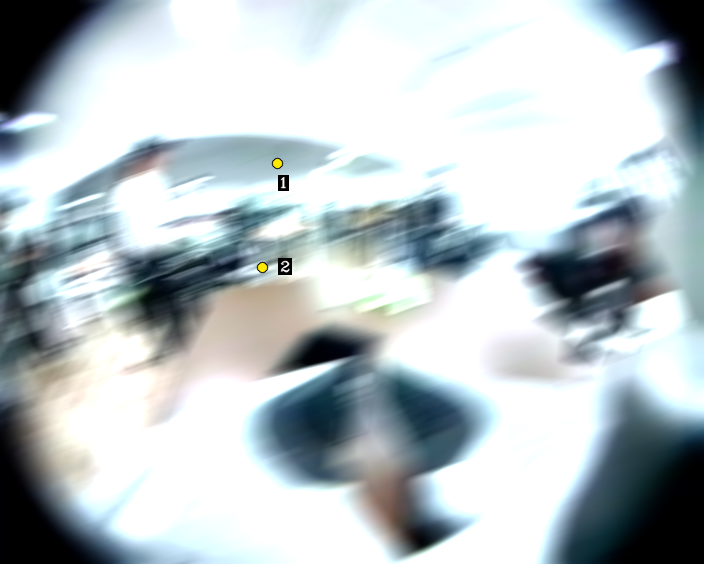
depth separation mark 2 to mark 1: 7.4 feet
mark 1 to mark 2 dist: 14.7 feet
